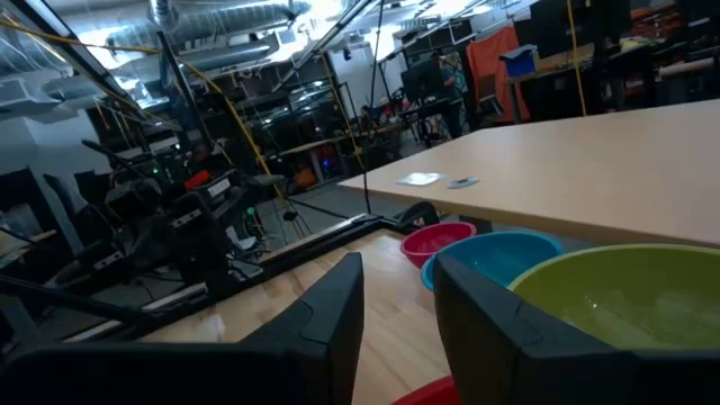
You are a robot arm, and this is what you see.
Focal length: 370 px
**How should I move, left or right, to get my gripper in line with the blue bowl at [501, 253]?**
In the photo, the blue bowl at [501, 253] is found to the right of the gripper.

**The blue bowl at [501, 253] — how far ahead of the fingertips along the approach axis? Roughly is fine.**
Looking down the gripper's axis, the fingertips are behind the blue bowl at [501, 253] by 33 centimeters.

